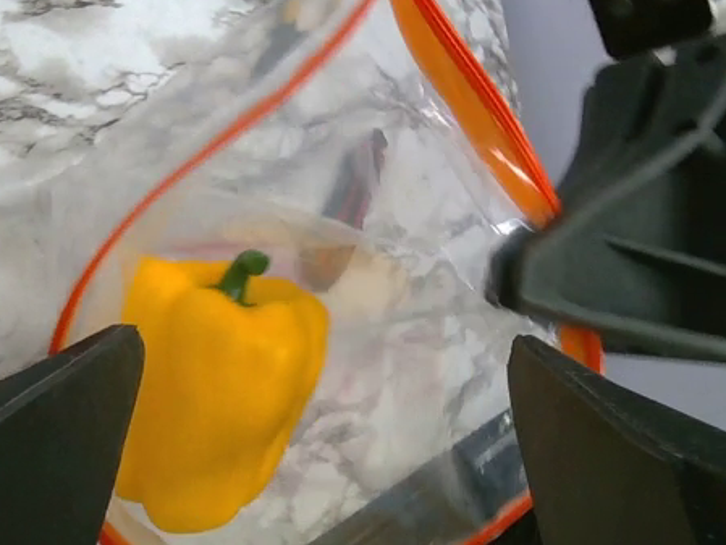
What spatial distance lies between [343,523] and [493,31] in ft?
1.957

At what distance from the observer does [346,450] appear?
491 millimetres

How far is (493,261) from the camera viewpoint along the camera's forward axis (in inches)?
6.10

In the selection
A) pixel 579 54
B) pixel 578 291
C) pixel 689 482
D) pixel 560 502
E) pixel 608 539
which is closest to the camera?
pixel 689 482

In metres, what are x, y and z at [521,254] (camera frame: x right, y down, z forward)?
(0.037, -0.004, 0.149)

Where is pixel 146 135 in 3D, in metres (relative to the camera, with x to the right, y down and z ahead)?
(-0.134, -0.085, 0.386)

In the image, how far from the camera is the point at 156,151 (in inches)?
15.34

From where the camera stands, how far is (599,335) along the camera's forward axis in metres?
0.170

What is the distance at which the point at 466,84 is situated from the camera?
15.7 centimetres

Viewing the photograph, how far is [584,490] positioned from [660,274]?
102 mm

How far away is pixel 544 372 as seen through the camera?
0.122 metres

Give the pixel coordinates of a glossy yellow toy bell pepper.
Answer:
(220,385)

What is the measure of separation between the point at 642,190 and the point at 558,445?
95 mm

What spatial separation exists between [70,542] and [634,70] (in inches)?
8.31

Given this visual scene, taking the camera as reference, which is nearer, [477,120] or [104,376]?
[104,376]

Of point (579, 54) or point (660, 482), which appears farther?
point (579, 54)

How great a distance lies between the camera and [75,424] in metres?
0.112

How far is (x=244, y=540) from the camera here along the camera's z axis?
408 millimetres
